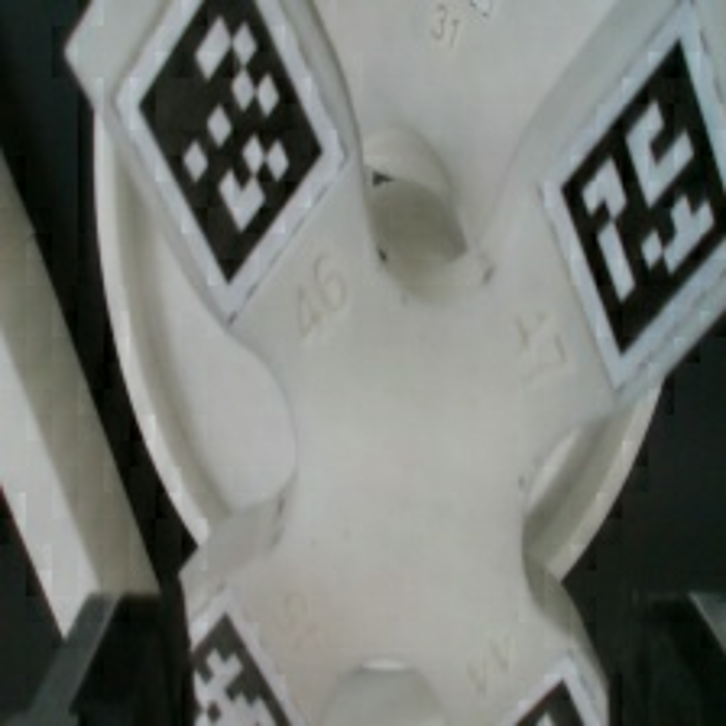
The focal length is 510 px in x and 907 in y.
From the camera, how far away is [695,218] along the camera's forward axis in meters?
0.079

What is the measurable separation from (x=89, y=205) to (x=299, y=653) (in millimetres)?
146

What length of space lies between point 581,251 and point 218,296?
0.190ft

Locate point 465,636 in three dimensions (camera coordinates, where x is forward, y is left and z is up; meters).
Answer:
(0.095, -0.018, -0.029)

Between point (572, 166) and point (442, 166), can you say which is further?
point (442, 166)

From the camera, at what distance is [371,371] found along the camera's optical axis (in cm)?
8.5

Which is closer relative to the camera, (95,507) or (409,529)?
(409,529)

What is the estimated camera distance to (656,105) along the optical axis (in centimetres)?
7.5

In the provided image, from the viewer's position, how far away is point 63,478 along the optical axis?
7.53 inches

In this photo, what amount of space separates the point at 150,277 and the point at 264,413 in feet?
0.168

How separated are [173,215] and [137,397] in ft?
0.424

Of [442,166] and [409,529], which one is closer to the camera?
[409,529]

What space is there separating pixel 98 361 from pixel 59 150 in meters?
0.047

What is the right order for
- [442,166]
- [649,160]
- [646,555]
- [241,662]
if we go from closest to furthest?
[649,160] < [241,662] < [442,166] < [646,555]

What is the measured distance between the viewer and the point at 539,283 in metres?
0.081

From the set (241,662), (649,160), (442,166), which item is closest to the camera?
(649,160)

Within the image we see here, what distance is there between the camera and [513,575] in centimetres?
9.2

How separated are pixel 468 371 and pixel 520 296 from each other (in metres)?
0.011

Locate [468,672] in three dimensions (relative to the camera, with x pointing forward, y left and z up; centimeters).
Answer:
(9.7, -1.9, -3.3)

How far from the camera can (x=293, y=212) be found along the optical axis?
81 millimetres

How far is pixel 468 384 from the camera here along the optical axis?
0.085 metres

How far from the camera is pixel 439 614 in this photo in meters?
0.094

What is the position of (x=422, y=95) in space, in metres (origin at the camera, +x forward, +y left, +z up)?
(0.179, -0.019, 0.051)
